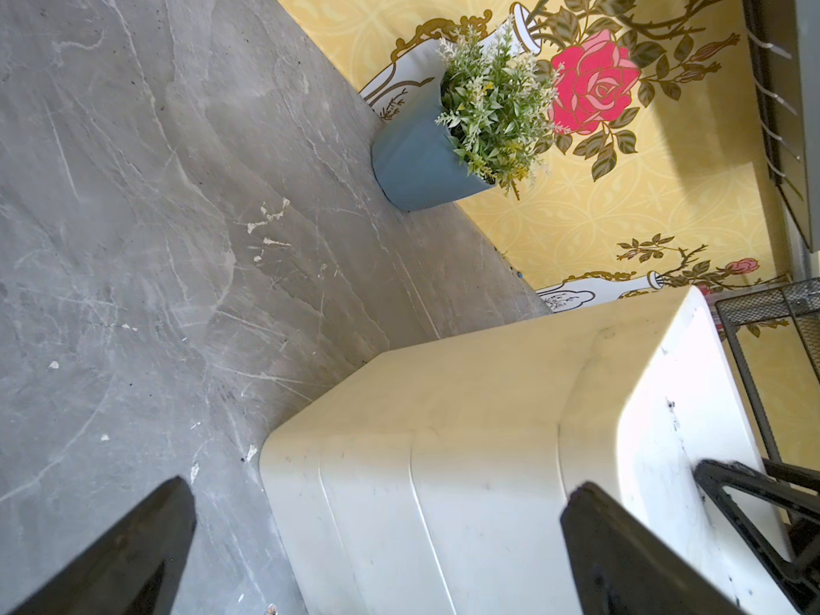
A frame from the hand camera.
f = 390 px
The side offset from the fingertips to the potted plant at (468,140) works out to 0.096 m to the right.
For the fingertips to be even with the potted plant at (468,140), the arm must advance 0.345 m.
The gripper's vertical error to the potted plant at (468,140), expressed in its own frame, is 0.030 m up.
